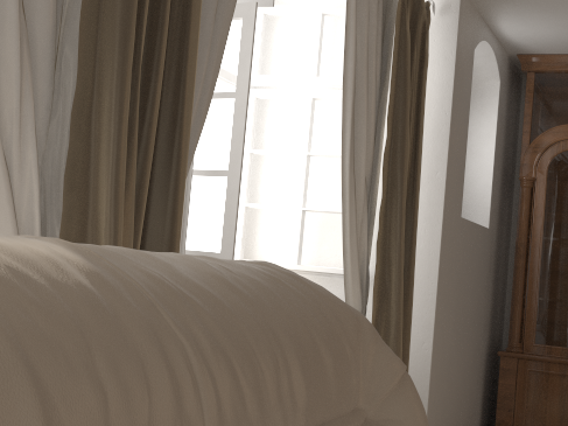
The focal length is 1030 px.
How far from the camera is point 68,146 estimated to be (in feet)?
7.43

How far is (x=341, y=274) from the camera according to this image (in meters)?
4.98

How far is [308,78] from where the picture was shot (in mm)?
5128

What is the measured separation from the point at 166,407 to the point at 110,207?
1122 mm

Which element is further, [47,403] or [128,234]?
[128,234]

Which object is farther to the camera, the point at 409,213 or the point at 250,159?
the point at 250,159

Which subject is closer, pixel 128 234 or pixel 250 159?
pixel 128 234

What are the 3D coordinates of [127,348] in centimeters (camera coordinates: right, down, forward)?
(-16, 14, 103)

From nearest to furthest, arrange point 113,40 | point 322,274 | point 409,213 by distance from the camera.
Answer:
point 113,40 < point 409,213 < point 322,274

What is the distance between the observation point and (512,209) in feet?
22.3

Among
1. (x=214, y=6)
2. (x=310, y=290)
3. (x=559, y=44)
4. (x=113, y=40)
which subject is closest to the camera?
(x=310, y=290)

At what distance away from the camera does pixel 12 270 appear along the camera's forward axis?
0.97m

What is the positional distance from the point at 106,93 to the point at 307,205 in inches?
120

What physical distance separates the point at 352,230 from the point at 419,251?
815mm

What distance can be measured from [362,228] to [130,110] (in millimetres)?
2166

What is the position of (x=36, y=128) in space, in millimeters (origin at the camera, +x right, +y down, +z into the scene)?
(-523, -178, 2151)

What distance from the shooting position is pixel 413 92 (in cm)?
467

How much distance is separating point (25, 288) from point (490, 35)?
507cm

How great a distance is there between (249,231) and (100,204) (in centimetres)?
310

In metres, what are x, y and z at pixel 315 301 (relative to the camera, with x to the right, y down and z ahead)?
(0.05, 0.15, 1.72)

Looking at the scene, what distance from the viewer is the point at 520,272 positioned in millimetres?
6168

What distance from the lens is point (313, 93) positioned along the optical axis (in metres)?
5.08

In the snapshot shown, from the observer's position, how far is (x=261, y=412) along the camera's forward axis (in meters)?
1.28
